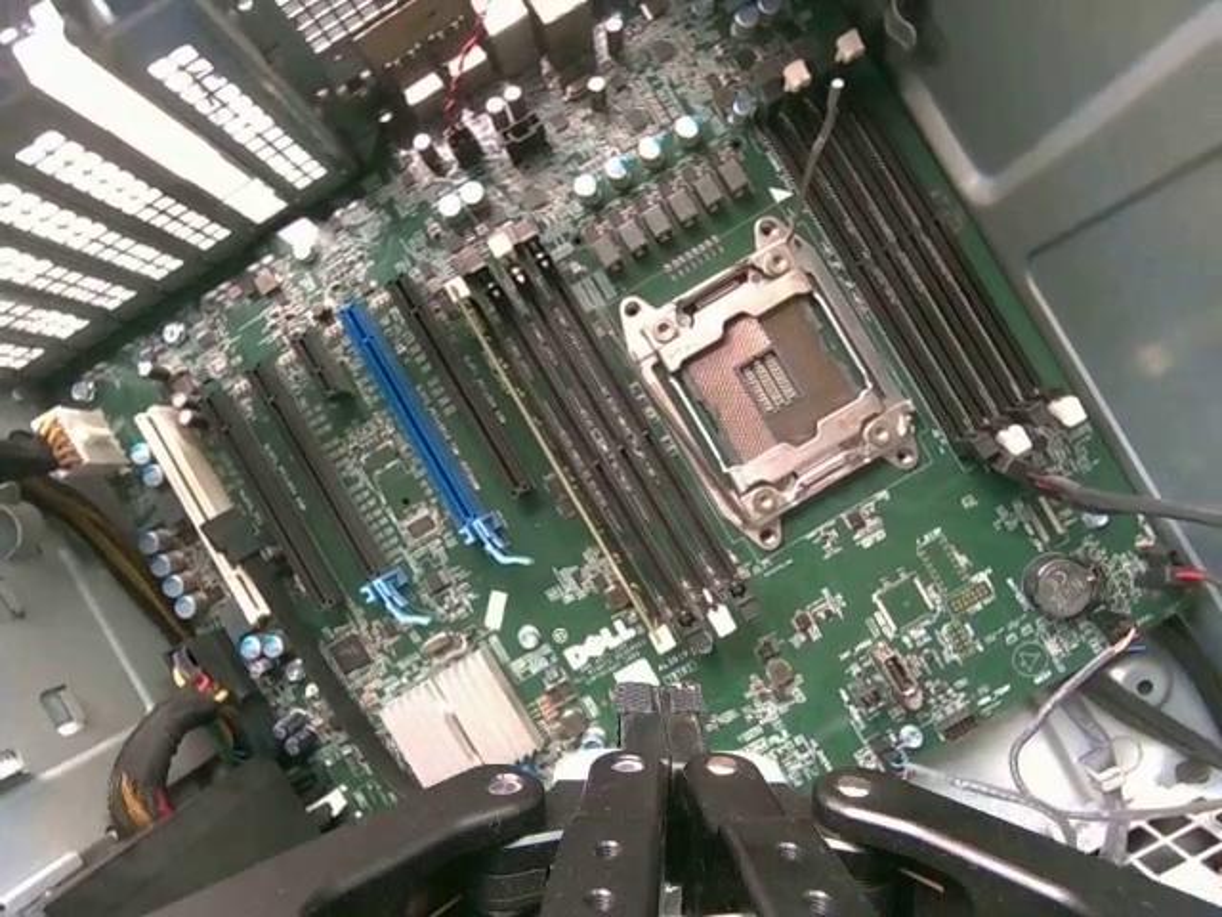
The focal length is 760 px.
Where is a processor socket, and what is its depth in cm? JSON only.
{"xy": [770, 383], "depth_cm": 26.8}
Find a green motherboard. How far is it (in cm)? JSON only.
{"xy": [884, 616], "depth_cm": 26.9}
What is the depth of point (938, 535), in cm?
26.8
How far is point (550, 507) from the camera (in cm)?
27.5
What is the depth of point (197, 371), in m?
0.282
